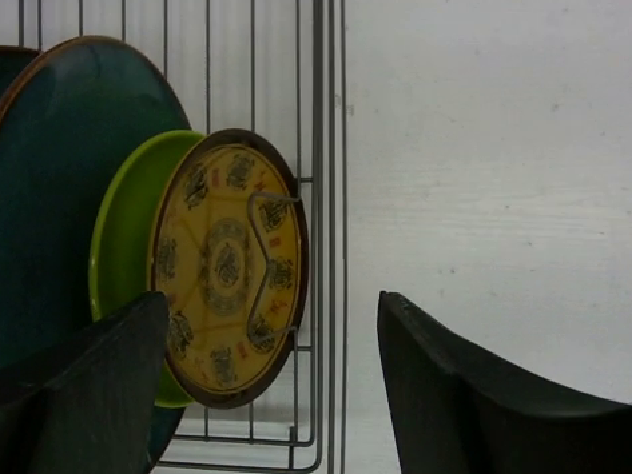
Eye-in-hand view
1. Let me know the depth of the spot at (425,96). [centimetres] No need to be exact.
approximately 35 centimetres
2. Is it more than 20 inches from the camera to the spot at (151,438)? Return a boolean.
false
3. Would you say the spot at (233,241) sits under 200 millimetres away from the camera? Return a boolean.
false
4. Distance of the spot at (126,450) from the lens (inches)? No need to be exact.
approximately 4 inches
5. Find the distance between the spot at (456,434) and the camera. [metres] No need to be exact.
approximately 0.08 metres
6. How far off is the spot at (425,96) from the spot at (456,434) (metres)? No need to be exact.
approximately 0.30 metres
